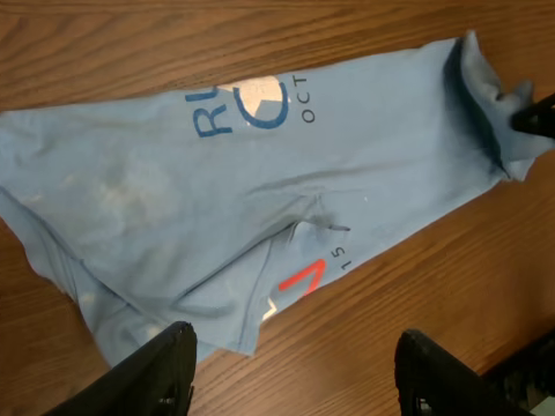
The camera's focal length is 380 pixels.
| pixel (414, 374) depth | 7.9 centimetres. |
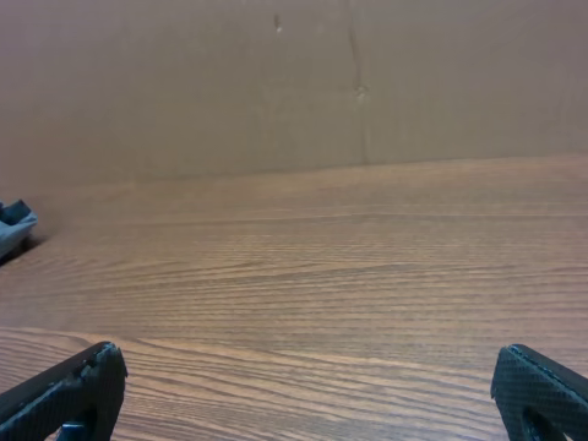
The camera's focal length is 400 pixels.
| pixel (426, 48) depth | 51.2 centimetres. |
